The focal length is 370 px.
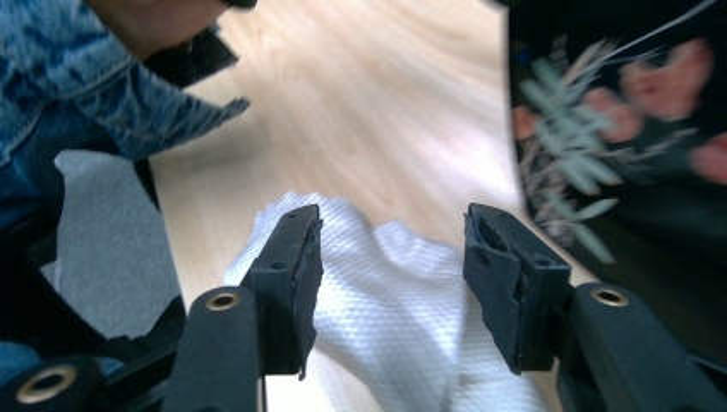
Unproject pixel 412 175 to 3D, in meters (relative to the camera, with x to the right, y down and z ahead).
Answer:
(0.030, -0.018, 0.220)

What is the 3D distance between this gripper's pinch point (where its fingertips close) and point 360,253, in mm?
64

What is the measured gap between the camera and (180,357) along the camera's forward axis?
54 mm

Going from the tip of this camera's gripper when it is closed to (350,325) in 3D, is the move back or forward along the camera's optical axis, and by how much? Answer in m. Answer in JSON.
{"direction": "forward", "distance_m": 0.029}

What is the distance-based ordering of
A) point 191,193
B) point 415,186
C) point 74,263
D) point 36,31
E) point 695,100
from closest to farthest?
point 695,100, point 36,31, point 415,186, point 191,193, point 74,263

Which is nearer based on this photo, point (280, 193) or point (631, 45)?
point (631, 45)

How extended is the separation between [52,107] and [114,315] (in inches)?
39.36

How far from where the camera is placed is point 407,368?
135mm

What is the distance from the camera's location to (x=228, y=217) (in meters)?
0.227

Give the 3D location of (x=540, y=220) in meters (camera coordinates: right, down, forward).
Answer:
(0.088, 0.007, 0.181)

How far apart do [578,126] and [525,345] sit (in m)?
0.099

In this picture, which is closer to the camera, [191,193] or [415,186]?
[415,186]

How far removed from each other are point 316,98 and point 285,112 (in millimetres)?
25

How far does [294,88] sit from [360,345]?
215 millimetres

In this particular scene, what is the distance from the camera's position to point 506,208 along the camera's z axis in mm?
196

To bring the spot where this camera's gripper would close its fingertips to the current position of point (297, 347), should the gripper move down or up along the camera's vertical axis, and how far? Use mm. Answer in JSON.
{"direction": "down", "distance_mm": 20}

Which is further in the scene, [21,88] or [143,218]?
[143,218]

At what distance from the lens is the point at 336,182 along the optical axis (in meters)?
0.227

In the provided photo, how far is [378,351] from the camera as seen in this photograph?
0.450 ft

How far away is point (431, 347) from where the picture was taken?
0.454 feet

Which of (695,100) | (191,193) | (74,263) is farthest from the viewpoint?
(74,263)

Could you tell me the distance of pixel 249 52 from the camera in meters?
0.331

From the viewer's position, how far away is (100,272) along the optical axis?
3.501 feet

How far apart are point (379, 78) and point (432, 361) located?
0.685 feet

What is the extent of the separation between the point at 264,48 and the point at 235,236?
7.66 inches

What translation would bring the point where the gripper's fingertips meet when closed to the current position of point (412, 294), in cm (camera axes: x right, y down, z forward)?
(1.2, 2.8, 4.3)

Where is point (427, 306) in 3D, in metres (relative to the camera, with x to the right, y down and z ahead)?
(0.026, 0.040, 0.149)
